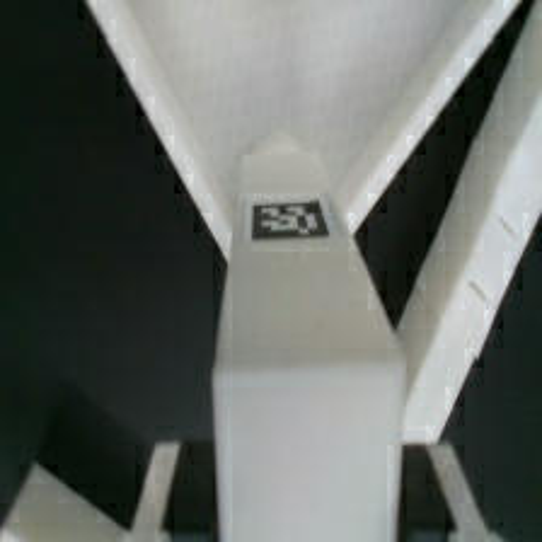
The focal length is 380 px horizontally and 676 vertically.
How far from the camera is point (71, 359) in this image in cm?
20.3

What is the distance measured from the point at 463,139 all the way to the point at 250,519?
6.67 inches

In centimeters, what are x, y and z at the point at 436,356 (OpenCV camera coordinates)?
(7.5, 2.4, 17.8)

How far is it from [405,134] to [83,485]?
20.0 cm

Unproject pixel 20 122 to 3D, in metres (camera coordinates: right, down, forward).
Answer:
(-0.120, -0.038, 0.180)

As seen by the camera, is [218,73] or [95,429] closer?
[218,73]

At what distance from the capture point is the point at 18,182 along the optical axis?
185 mm

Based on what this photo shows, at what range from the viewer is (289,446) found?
2.53 inches

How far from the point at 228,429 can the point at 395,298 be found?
158mm

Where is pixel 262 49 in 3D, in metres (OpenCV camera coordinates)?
(-0.006, -0.057, 0.178)

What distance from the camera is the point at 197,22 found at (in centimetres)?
17.5

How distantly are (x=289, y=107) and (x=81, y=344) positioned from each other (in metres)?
0.128

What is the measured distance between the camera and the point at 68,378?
0.671 ft

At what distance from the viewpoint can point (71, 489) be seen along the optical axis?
21.6 centimetres

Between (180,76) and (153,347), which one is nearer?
(180,76)

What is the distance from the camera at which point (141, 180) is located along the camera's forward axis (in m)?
0.187

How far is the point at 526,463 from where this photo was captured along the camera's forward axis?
226 mm

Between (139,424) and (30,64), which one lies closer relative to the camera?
(30,64)

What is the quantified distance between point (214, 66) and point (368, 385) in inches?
5.48

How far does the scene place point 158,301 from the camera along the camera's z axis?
19.9cm

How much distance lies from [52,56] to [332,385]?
0.172 metres
